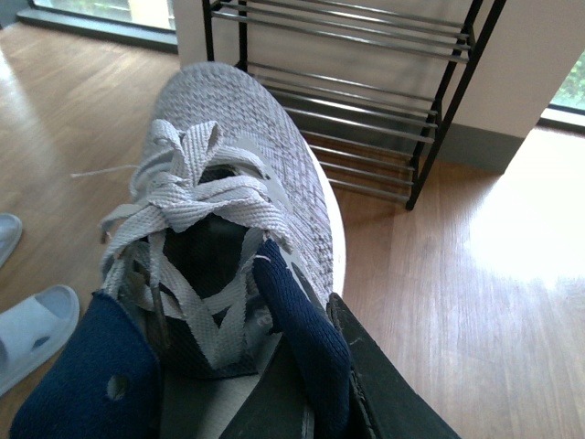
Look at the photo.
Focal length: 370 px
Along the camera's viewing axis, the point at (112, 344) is 3.4 inches out.
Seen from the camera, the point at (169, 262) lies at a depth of 4.3 inches.
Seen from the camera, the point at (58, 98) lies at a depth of 44.0 inches.
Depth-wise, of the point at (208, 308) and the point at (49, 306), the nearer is the point at (208, 308).
